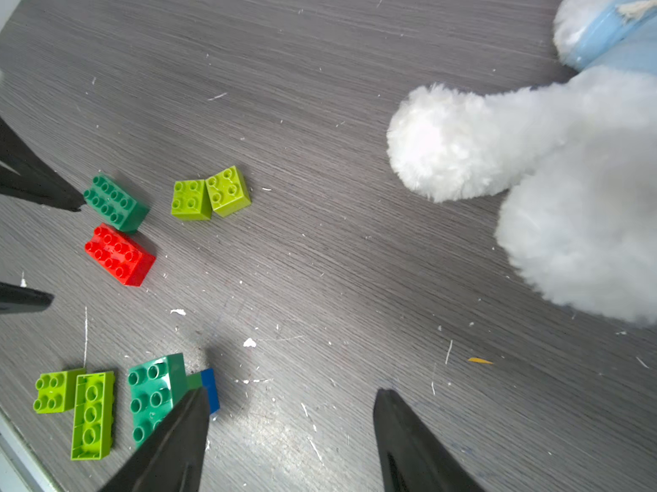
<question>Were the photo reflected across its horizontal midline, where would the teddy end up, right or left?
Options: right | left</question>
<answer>right</answer>
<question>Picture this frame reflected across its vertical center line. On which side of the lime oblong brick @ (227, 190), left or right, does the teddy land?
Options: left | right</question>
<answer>left</answer>
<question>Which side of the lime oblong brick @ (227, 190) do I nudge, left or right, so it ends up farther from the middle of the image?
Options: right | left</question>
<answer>right</answer>
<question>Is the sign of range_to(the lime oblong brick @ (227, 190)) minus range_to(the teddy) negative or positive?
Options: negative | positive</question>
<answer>positive</answer>
